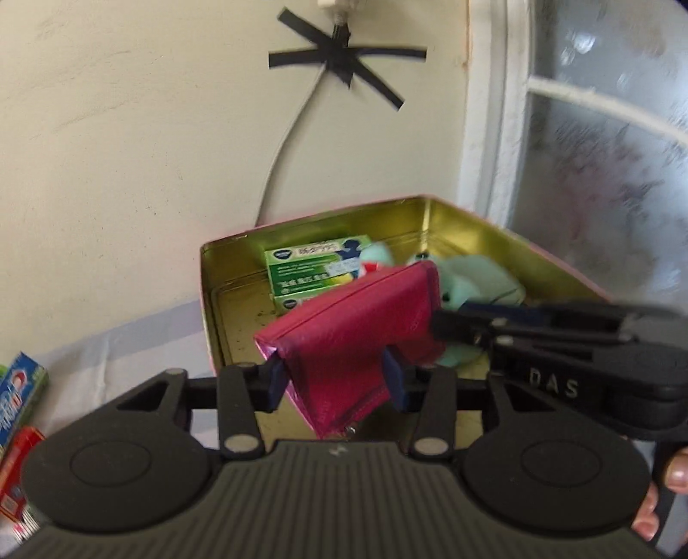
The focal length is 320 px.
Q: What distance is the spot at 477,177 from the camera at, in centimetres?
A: 49.5 centimetres.
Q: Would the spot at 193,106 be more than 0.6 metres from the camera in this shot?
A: No.
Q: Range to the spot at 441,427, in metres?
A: 0.066 metres.
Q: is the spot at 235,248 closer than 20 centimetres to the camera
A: No.
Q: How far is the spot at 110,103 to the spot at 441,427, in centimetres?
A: 34.1 centimetres.
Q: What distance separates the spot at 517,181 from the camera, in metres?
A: 0.479 metres.
